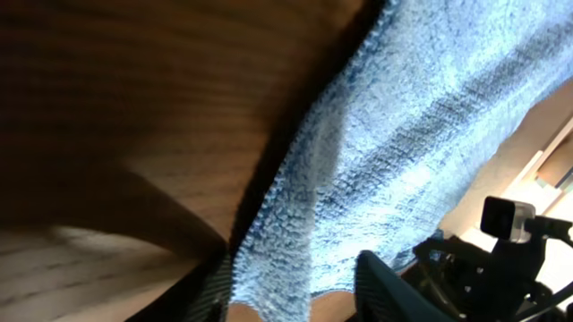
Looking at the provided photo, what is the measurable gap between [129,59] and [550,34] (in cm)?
22.8

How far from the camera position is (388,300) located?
0.214ft

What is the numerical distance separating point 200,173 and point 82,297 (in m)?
0.041

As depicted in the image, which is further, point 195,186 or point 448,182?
point 448,182

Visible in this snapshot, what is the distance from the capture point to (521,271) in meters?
0.263

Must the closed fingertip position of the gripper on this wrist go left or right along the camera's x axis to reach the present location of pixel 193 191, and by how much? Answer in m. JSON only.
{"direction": "left", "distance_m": 0.023}

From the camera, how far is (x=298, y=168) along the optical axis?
0.285ft

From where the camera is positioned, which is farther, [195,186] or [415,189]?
[415,189]

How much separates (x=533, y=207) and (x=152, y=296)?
13.57 inches

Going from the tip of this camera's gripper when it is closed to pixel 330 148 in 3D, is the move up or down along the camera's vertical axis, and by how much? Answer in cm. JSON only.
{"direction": "up", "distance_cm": 3.8}

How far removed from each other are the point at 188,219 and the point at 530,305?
1.027 ft

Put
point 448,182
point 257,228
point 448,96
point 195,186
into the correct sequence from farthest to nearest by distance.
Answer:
1. point 448,182
2. point 448,96
3. point 257,228
4. point 195,186

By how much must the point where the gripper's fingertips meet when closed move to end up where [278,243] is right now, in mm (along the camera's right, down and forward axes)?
(-2, -6, 2)

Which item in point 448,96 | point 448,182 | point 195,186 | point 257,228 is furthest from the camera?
point 448,182

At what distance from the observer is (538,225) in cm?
27.9

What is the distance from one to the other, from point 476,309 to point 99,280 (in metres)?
0.312

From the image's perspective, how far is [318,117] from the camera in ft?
0.273

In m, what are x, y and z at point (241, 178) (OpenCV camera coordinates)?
(-0.013, 0.005, 0.081)

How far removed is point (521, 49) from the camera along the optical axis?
155 millimetres

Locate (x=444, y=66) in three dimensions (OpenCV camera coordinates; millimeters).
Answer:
(61, -37, 113)

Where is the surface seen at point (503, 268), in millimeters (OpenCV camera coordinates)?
(200, 100, 268)

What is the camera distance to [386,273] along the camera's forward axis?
0.248 ft

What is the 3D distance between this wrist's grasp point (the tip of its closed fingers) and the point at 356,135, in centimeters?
5.0

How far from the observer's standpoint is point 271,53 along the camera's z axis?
64 mm

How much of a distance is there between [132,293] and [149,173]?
4.0 cm

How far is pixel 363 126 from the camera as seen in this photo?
102mm

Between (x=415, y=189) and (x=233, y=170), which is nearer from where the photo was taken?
(x=233, y=170)
